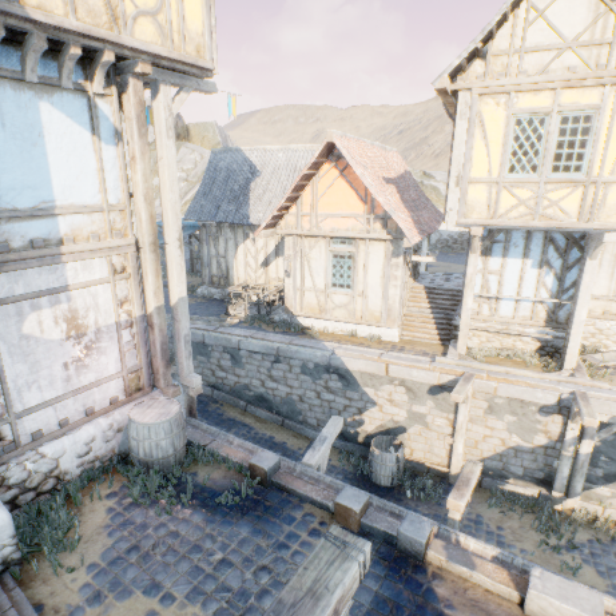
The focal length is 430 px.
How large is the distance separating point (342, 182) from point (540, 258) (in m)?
6.06

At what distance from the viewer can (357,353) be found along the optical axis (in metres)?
12.8

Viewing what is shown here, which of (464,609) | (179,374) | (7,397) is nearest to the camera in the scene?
(464,609)

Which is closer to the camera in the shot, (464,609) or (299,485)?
(464,609)

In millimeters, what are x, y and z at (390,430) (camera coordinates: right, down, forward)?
(2478, 3753, 13018)

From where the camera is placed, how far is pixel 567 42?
914 centimetres

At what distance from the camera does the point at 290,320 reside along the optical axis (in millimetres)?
15385

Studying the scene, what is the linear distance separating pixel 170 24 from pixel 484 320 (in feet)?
36.1

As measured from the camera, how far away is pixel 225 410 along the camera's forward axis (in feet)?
48.0

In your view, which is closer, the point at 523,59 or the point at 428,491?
the point at 523,59

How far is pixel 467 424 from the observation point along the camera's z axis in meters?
11.9

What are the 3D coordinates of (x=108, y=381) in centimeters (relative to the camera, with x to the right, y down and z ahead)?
(-366, 135, 761)

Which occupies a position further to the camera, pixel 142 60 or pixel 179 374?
pixel 179 374

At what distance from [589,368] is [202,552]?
11.5 m

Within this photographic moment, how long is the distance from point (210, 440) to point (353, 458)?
20.2 feet

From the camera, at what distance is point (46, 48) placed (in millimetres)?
5590

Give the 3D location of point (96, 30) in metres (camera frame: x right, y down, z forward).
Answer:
(-2.96, -3.87, 5.94)

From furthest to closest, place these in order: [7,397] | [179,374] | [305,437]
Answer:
[305,437] → [179,374] → [7,397]

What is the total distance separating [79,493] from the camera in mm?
6677

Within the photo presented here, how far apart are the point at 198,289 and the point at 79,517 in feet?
44.7

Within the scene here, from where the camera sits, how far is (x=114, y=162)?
712 cm

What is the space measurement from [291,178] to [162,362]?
11.6 metres

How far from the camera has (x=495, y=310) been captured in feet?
42.8
